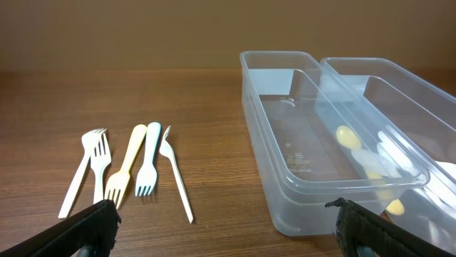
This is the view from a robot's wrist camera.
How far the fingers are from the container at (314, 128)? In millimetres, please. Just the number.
349

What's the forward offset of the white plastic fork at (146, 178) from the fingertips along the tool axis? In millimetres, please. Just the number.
169

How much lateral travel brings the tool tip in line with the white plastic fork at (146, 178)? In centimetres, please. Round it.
left: 11

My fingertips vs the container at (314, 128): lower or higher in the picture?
lower

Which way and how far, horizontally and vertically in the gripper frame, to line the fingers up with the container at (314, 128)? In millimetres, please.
right: 152; down: 107

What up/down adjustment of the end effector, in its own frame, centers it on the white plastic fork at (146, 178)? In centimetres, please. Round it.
down: 12

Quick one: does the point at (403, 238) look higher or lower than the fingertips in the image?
lower

